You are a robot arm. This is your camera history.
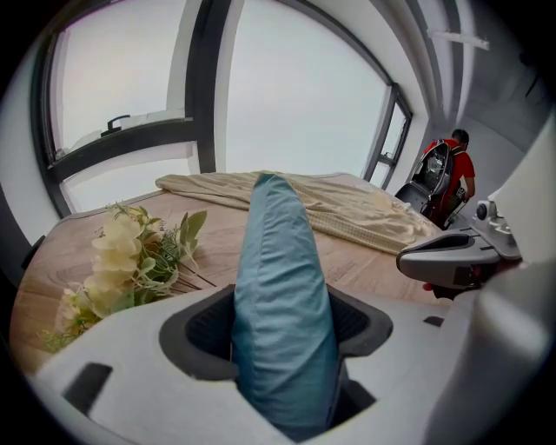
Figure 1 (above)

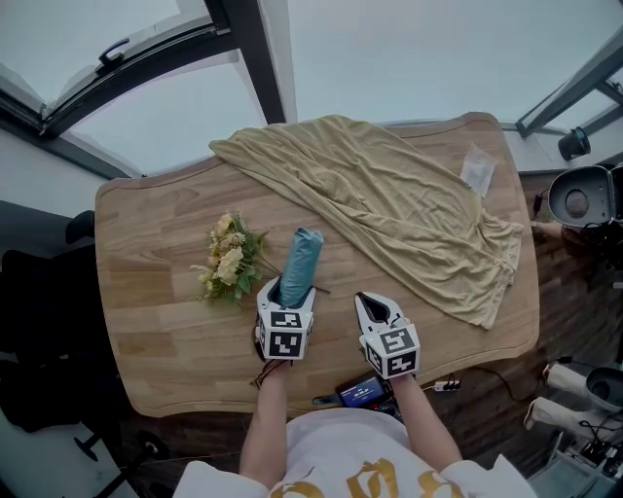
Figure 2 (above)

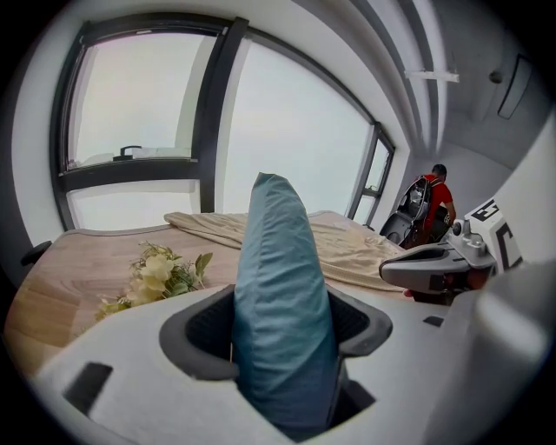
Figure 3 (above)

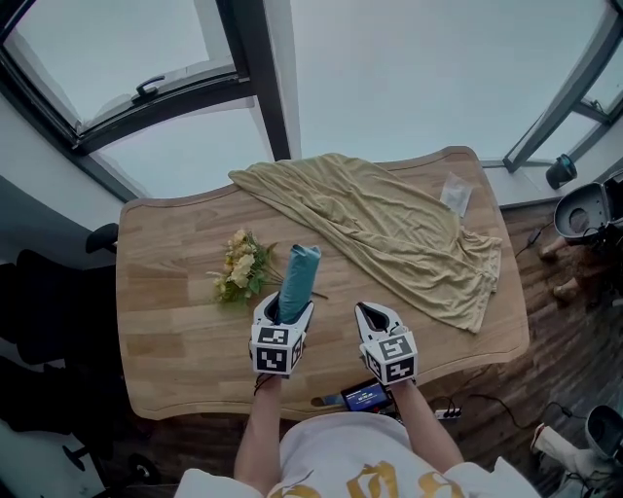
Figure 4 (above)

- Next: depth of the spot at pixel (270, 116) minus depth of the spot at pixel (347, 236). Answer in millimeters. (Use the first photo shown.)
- My estimate is 393 mm.
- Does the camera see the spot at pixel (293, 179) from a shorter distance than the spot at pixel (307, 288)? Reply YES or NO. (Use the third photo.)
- NO
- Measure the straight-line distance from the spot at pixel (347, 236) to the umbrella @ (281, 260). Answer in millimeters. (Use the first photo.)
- Close to 181 mm.
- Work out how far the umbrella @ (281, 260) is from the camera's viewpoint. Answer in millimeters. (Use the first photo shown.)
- 92 mm from the camera.
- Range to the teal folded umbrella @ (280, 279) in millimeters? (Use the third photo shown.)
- That's 81 mm.
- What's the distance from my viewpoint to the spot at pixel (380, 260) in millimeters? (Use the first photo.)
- Approximately 192 mm.
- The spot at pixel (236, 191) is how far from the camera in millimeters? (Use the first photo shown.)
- That's 286 mm.
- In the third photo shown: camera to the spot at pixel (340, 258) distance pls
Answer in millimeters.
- Close to 350 mm.
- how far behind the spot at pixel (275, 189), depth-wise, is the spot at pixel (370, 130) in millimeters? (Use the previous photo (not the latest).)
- Around 1078 mm, I think.
